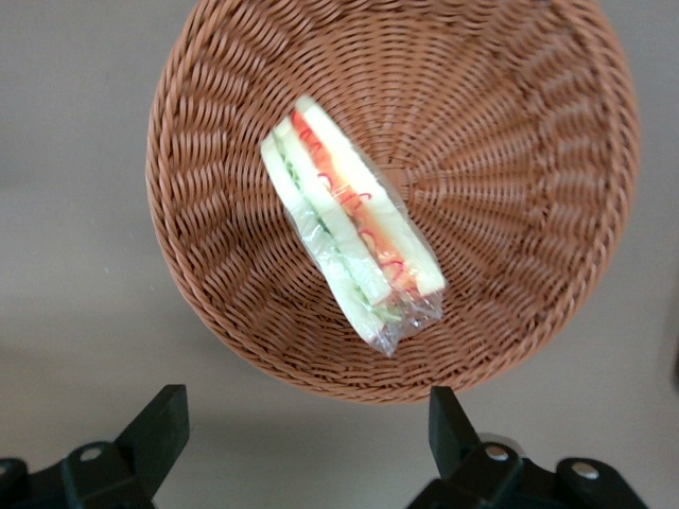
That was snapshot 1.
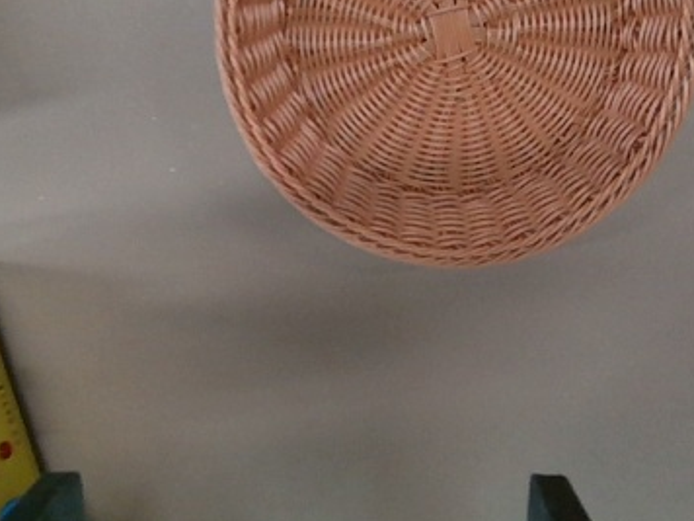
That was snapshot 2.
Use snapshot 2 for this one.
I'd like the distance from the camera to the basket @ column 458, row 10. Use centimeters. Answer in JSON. {"value_cm": 47.6}
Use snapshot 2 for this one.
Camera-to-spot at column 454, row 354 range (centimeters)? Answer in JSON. {"value_cm": 57.6}
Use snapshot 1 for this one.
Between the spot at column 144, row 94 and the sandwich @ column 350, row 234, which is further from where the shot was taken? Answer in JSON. {"value": "spot at column 144, row 94"}
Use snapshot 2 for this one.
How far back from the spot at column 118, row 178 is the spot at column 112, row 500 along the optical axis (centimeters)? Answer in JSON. {"value_cm": 9.9}
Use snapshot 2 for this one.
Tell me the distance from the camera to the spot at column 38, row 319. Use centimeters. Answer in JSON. {"value_cm": 60.1}
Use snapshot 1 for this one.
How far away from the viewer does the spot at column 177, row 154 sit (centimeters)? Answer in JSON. {"value_cm": 24.6}
